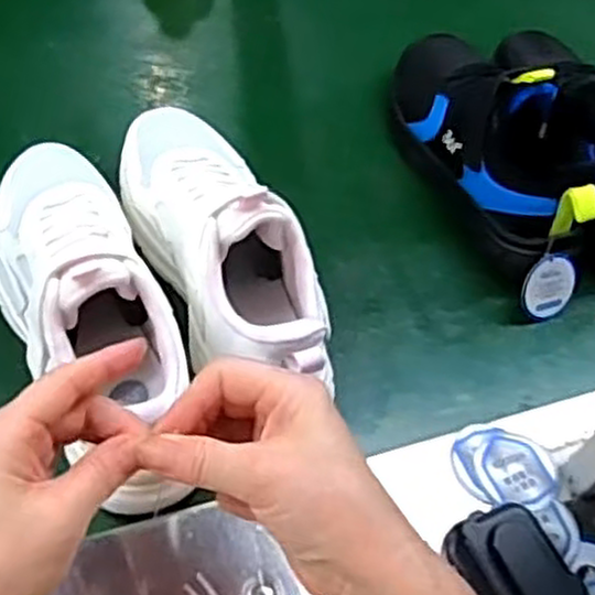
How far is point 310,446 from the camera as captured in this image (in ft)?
1.173

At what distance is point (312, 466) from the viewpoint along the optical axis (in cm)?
35.3

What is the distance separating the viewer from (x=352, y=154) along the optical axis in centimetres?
69.5

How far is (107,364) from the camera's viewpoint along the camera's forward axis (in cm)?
37.5

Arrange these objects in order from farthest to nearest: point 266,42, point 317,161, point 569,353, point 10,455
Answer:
1. point 266,42
2. point 317,161
3. point 569,353
4. point 10,455

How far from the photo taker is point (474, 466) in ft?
1.738

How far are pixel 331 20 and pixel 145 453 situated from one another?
53.0 cm

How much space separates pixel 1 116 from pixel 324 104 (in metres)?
0.273

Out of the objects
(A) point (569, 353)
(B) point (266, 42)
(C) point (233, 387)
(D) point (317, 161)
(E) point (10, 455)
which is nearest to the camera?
(E) point (10, 455)

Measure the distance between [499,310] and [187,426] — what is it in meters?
0.322

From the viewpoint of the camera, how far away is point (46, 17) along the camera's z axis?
707mm

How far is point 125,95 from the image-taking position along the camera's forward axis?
0.687m

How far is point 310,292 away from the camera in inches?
19.97

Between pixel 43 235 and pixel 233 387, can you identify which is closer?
pixel 233 387

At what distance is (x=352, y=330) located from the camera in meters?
0.601

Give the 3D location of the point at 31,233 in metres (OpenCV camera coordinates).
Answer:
(-0.171, -0.041, 0.522)

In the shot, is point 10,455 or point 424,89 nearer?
point 10,455

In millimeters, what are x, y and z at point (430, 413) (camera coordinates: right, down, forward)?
(86, 75, 572)

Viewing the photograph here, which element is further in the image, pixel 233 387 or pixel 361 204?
pixel 361 204

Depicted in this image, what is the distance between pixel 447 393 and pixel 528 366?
6.4 centimetres

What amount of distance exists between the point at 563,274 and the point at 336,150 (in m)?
0.201

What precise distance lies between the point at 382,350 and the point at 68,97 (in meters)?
0.327

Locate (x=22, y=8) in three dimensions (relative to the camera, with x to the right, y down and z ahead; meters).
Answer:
(-0.244, -0.257, 0.705)
